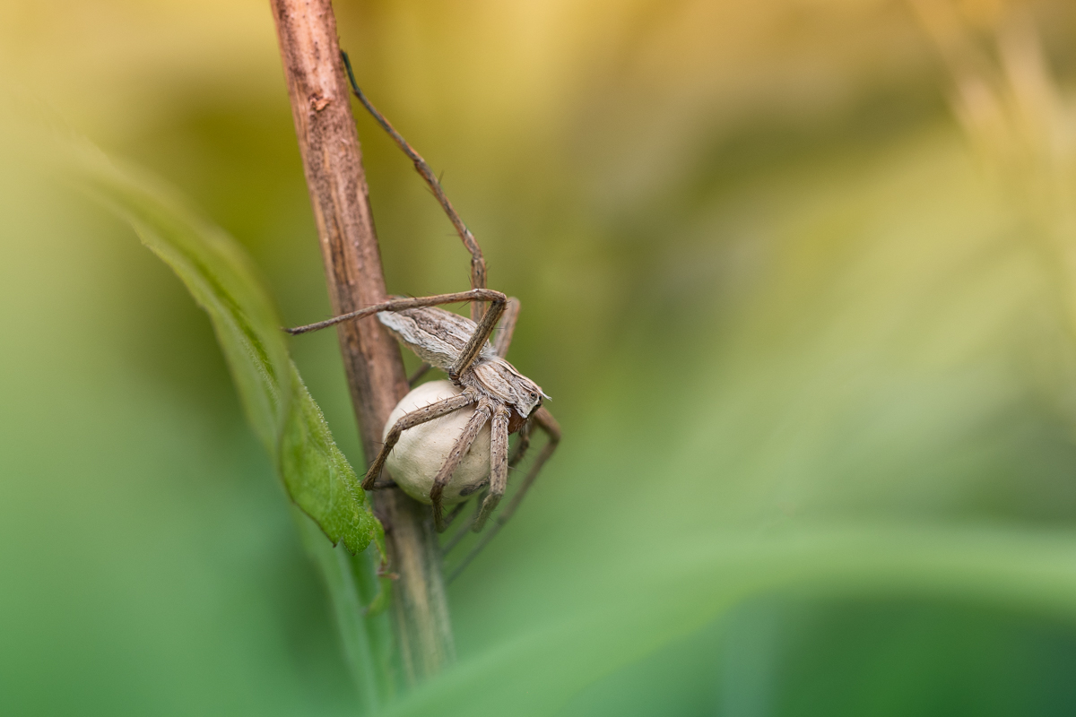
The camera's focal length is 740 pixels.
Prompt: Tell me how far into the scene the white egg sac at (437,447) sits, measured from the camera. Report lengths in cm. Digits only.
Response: 4.7

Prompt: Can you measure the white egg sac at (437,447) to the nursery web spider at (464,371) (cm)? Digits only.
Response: 0.8

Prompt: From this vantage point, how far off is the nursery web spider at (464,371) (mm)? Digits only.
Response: 53

